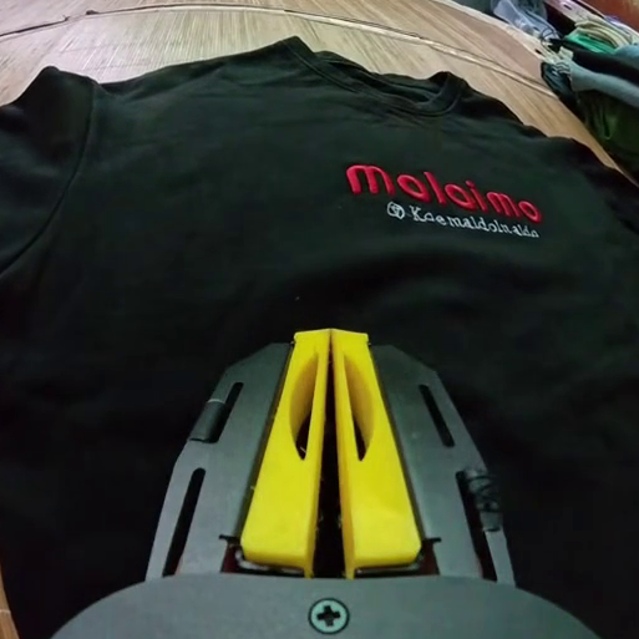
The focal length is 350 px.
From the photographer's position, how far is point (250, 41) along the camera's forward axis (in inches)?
17.76

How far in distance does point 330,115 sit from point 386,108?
95mm

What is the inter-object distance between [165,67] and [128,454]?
432 mm

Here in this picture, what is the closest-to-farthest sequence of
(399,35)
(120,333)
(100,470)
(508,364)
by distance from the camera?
(100,470) → (120,333) → (508,364) → (399,35)

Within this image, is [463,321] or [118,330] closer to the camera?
[118,330]

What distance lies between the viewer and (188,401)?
0.606ft

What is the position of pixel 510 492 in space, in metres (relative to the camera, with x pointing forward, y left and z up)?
(0.194, -0.126, -0.112)

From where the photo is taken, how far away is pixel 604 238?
400mm

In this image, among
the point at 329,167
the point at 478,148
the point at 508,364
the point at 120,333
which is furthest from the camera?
the point at 478,148

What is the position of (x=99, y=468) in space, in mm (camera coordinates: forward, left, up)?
(154, 117, -77)

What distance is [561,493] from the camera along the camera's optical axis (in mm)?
201

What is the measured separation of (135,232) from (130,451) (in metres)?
0.150

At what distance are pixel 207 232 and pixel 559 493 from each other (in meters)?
0.320

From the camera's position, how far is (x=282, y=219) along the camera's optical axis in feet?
0.867

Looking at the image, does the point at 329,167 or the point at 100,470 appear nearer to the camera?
the point at 100,470

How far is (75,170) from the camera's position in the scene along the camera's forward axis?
0.791 ft

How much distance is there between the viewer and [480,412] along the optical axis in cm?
21.8

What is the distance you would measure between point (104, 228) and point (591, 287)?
474 mm

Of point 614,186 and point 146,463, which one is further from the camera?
point 614,186

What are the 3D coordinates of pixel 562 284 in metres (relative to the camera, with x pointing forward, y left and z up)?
(0.315, -0.252, 0.040)

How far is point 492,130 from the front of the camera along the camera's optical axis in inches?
18.36

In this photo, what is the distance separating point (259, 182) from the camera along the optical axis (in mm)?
279

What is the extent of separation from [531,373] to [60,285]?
0.347 m
